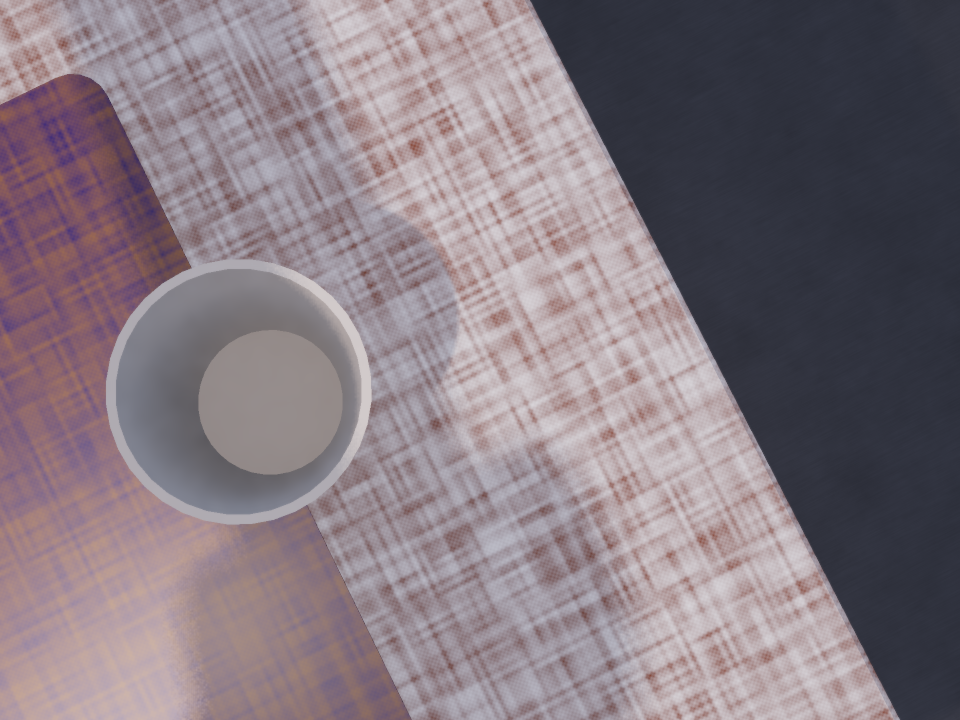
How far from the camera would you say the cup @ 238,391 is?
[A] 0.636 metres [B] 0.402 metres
A
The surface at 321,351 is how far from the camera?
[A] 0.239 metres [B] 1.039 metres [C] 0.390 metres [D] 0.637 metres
D
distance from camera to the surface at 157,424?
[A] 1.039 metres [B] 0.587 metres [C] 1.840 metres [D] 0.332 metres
B
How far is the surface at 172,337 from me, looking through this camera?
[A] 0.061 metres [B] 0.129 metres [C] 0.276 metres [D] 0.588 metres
D
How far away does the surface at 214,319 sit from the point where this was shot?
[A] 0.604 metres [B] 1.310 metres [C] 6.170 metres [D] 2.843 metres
A
